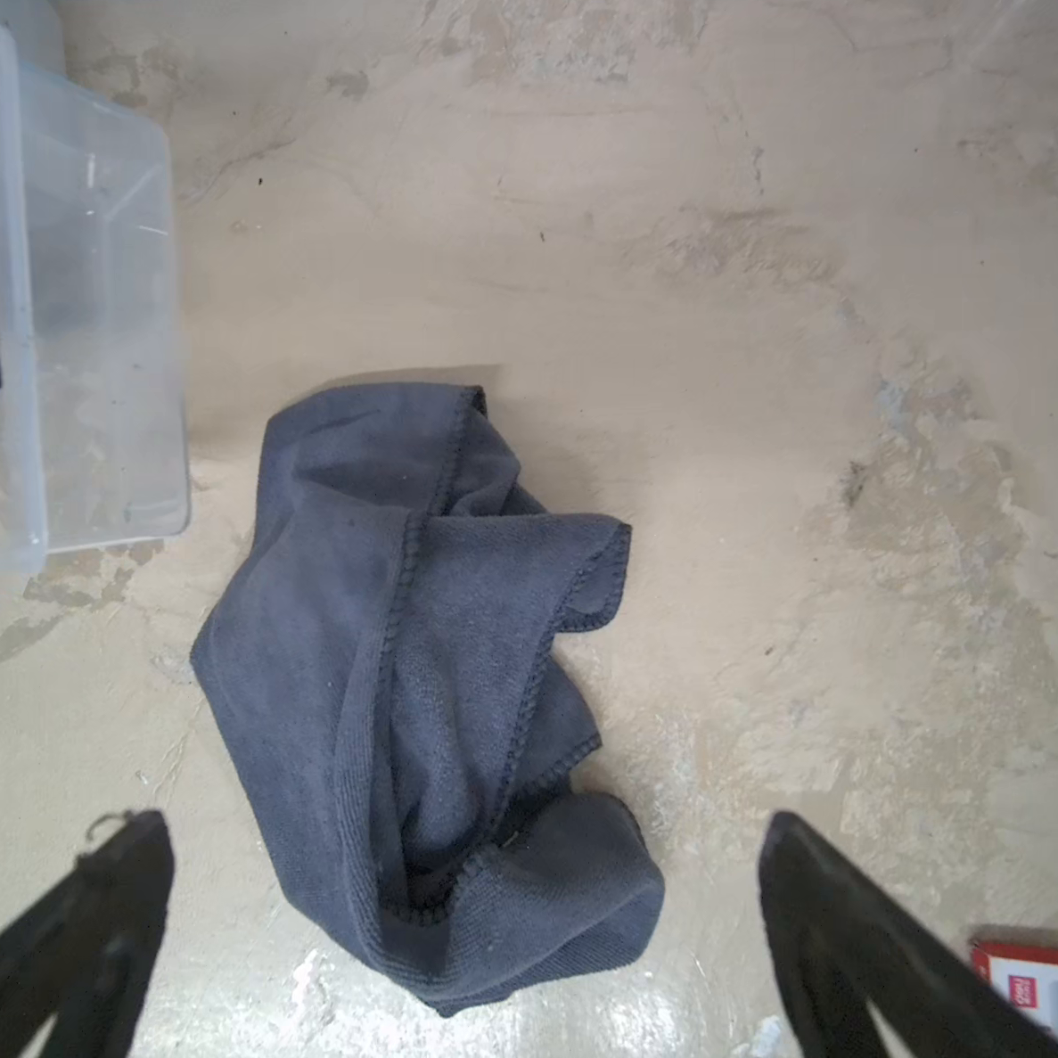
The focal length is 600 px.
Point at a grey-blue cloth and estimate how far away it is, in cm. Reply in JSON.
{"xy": [402, 714], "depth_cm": 21.5}
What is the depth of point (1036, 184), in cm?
29.9
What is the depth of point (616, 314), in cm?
29.5
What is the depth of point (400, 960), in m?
0.183
